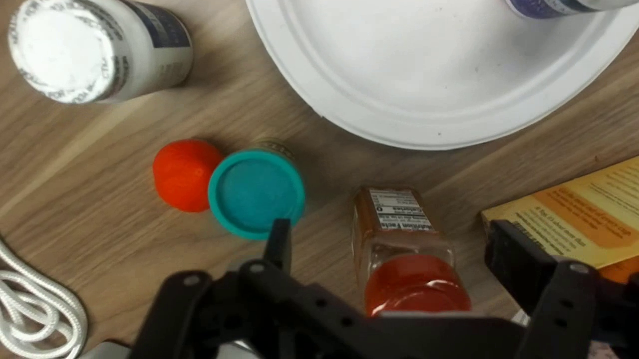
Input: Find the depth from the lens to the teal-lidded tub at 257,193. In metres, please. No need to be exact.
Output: 0.19 metres
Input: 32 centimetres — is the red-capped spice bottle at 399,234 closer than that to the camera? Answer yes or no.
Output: Yes
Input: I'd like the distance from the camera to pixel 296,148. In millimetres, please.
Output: 238 millimetres
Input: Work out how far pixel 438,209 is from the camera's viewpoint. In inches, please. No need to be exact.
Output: 10 inches
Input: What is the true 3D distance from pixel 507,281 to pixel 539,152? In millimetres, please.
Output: 130 millimetres
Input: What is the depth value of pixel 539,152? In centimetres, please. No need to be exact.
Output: 24 centimetres
